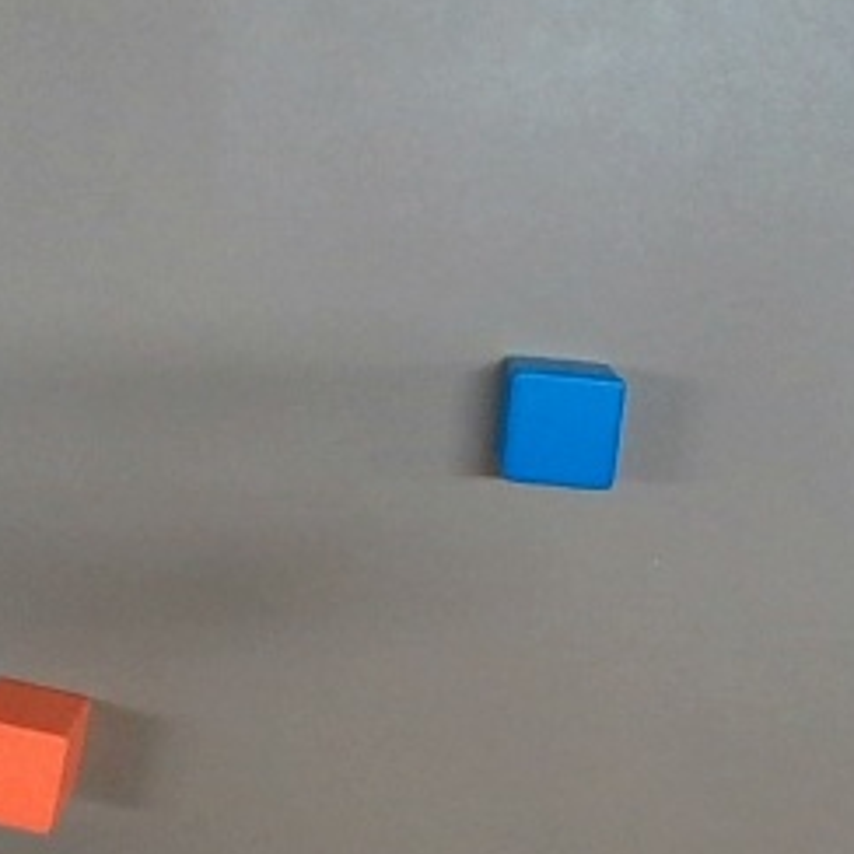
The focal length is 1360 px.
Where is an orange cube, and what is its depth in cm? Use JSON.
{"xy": [22, 733], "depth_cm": 62.0}
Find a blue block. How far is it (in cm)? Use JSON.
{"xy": [558, 407], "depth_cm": 58.8}
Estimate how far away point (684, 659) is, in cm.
66.3
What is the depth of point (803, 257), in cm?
62.5
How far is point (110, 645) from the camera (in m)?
0.660
